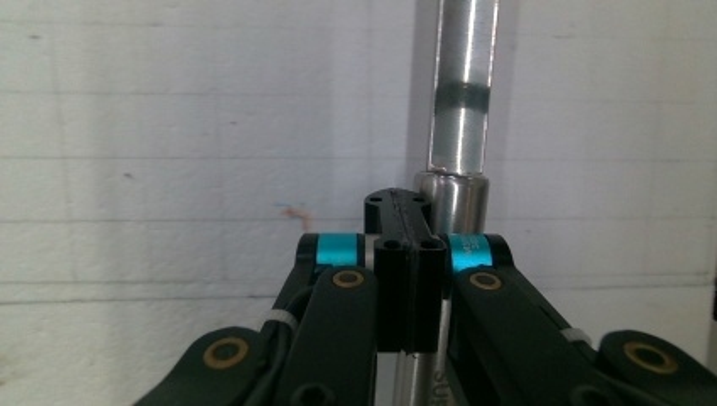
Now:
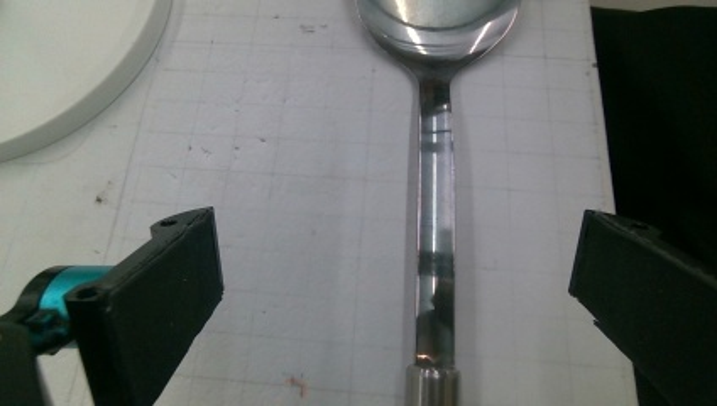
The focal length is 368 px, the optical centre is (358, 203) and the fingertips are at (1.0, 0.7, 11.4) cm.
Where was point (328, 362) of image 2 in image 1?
[336, 185]
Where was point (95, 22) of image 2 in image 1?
out of view
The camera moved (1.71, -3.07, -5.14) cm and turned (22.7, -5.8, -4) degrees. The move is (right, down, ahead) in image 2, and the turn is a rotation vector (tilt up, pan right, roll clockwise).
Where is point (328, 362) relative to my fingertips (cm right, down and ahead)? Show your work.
Match in image 1: (336, 185)
Lens distortion: small
With the camera's turn undone = (336, 185) rotated by (-22.7, 5.8, 4) degrees = (370, 336)
Parallax in x = 370 - 328 = 42 px
Pixels from centre = 370 - 358 = 12 px
Depth = (focal length · move right - pixels from centre · move ahead) / parallax = (368 · 1.71 - 12 · (-5.14)) / 42 = (629.28 - (-61.68)) / 42 = 690.96 / 42 = 16.5 cm
Right of the camera = (x - centre x) · depth / focal length = (328 - 358) · 16.5 / 368 = -1.3 cm
Down from the camera = (y - centre y) · depth / focal length = (362 - 203) · 16.5 / 368 = 7.1 cm
From the fingertips = (right, down, depth) - fingertips = (-1.3, 7.1, 16.5) - (1.0, 0.7, 11.4) = (-2.3, 6.4, 5.1) cm
Would the fingertips close on that exact spot? no
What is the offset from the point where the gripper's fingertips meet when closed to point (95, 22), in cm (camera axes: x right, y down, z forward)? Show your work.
Match in image 1: out of view, so can't triangulate
Estimated depth ≈ 20.5 cm
Right of the camera ≈ -14.8 cm
Down from the camera ≈ -10.2 cm
From the fingertips = (right, down, depth) - fingertips = (-14.8, -10.2, 20.5) - (1.0, 0.7, 11.4) = (-15.8, -10.9, 9.1) cm
Would the fingertips close on that exact spot? no
